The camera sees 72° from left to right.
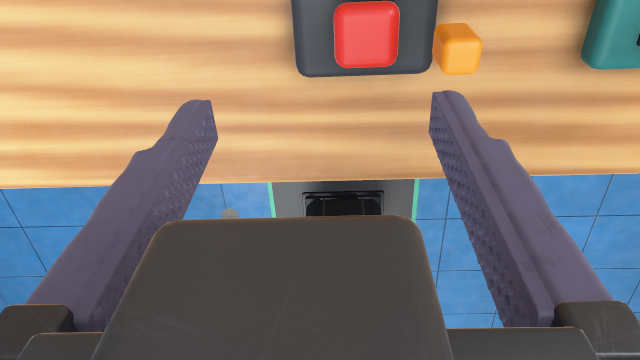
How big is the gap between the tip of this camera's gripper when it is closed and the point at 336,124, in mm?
278

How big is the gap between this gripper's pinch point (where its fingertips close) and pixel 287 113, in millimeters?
275

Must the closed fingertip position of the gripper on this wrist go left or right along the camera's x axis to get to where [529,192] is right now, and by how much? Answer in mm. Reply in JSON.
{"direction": "right", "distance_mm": 50}

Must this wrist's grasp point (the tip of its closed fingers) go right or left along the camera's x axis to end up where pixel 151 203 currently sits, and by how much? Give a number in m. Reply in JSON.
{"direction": "left", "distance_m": 0.043}

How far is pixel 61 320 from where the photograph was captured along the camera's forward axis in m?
0.079

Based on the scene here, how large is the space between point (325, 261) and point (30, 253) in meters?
1.960

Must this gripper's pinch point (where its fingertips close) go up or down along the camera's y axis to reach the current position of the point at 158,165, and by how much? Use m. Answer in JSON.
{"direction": "down", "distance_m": 0.020}

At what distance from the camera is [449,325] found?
5.993ft

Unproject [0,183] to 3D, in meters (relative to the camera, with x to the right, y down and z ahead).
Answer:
(-0.359, 0.004, 0.497)

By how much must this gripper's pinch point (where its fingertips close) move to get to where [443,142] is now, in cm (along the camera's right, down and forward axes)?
(3.9, 1.2, -2.5)

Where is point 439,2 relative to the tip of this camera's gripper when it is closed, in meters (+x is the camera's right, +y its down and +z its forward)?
(0.101, -0.126, 0.207)

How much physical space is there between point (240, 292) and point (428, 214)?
59.34 inches

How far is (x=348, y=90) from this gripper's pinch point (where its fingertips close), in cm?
26.3

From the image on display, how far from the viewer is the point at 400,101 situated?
0.426 m

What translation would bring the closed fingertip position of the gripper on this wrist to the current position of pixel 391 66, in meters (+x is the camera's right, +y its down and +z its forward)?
(0.061, -0.073, 0.211)

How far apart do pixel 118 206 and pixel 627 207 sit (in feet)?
5.647

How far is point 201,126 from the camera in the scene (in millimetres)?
152

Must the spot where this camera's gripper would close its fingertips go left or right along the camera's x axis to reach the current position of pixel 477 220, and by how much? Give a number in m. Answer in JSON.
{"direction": "right", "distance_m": 0.039}

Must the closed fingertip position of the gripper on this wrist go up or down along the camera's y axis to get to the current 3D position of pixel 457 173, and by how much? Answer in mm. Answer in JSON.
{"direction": "down", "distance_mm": 22}

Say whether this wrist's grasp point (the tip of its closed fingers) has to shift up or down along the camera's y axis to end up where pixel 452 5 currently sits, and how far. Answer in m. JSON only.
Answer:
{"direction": "up", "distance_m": 0.124}
